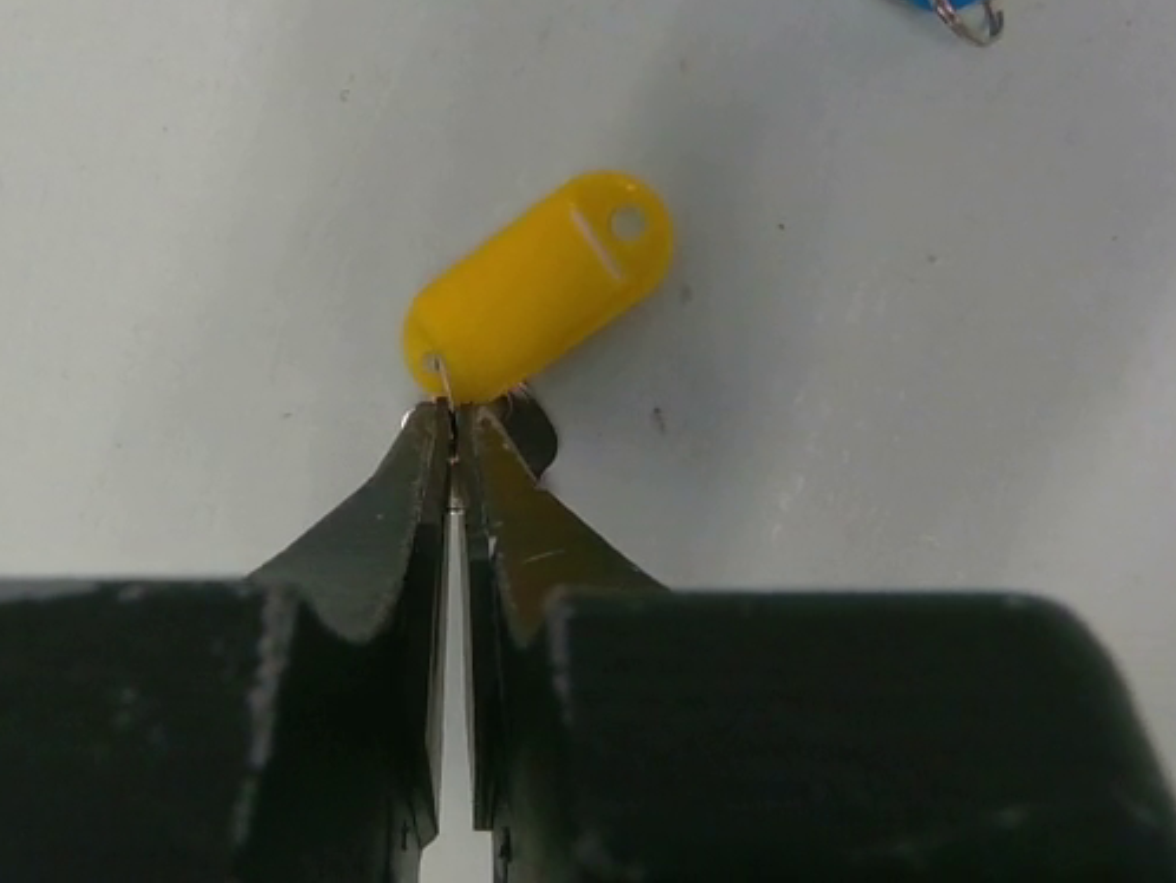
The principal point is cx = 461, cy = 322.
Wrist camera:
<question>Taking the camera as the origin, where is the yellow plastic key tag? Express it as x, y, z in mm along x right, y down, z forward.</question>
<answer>[12, -5, 146]</answer>
